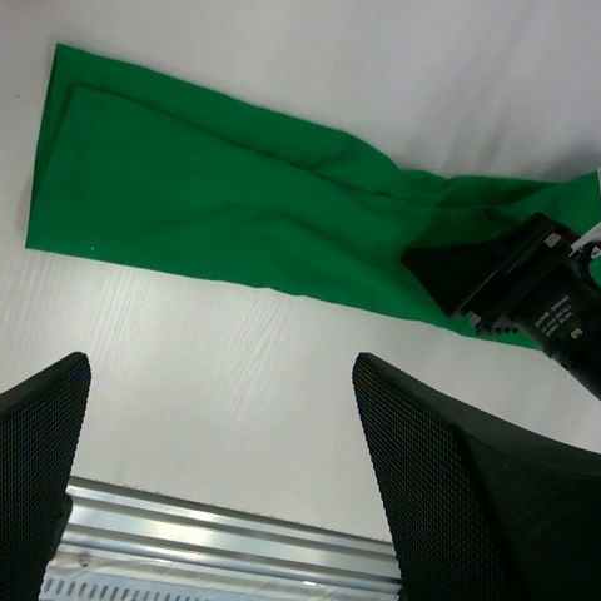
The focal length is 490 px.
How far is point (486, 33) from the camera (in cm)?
42.2
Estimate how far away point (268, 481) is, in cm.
49.9
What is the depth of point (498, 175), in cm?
46.3
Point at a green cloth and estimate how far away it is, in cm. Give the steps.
Position in the image: (170, 175)
Edges: (290, 293), (330, 129)
Span in pixels = sqrt((330 - 290)**2 + (293 - 129)**2) = 169 px
Real span ~ 14.3 cm
Distance = focal length * real span / span in pixels = 490 * 14.3 / 169 = 41.5 cm
